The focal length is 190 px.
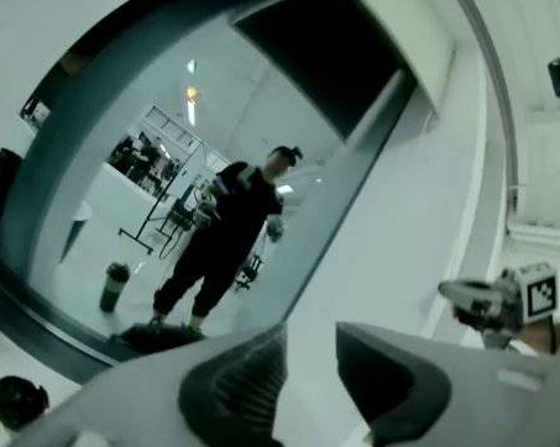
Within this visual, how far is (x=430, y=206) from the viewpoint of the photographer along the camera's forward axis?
0.361 m

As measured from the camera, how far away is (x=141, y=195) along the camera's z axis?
7.654 ft

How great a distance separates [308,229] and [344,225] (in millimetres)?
198

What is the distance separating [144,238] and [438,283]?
2970 mm

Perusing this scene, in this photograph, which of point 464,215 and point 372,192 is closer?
point 464,215

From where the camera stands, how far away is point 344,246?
1.742 ft

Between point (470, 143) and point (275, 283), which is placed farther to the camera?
point (275, 283)

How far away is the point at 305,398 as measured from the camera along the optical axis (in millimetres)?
332

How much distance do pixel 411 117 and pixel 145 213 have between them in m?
2.943

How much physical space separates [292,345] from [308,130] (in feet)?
9.634

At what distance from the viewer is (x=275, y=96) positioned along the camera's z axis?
2413 mm

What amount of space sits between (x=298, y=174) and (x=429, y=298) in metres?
3.812

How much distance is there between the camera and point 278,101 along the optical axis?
8.089 ft

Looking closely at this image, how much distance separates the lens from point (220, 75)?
7.898ft

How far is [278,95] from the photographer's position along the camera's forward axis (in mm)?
2362

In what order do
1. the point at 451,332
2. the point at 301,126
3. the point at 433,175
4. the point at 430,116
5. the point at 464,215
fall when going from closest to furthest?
1. the point at 464,215
2. the point at 433,175
3. the point at 430,116
4. the point at 451,332
5. the point at 301,126

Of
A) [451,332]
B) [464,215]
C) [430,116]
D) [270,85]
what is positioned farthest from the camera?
[270,85]

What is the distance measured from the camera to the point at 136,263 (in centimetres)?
207.0

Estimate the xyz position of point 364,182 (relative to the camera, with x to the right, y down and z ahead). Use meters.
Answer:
(0.306, -0.156, 0.632)

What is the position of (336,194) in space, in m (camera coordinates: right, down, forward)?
(0.233, -0.122, 0.738)

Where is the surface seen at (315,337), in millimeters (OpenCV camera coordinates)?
(86, 295, 422)

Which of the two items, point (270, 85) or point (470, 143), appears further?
point (270, 85)

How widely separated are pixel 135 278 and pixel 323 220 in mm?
2452
